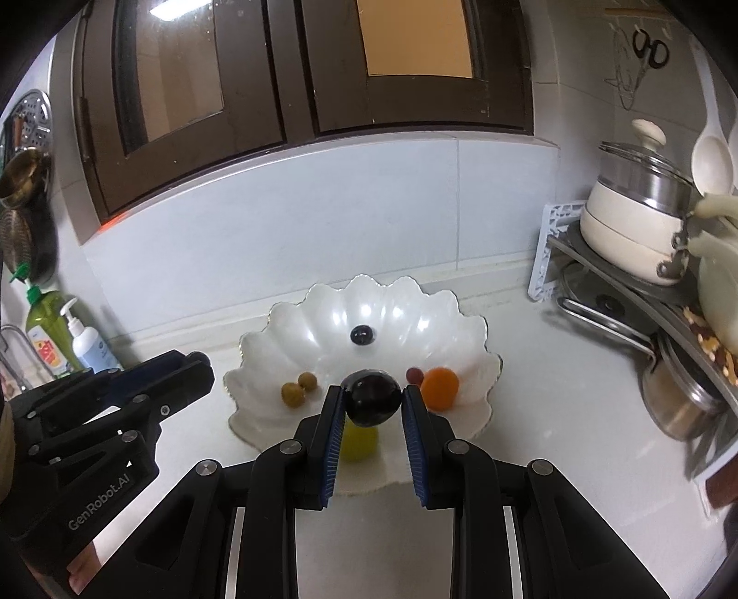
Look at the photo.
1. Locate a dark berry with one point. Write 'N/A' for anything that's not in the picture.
x=362, y=334
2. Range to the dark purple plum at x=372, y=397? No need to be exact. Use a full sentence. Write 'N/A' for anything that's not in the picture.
Relative to the camera, the dark purple plum at x=372, y=397 sits at a depth of 12 cm.
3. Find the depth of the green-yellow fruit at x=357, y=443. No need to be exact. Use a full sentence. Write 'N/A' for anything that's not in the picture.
The green-yellow fruit at x=357, y=443 sits 24 cm from the camera.
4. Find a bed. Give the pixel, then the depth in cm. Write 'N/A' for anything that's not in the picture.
N/A
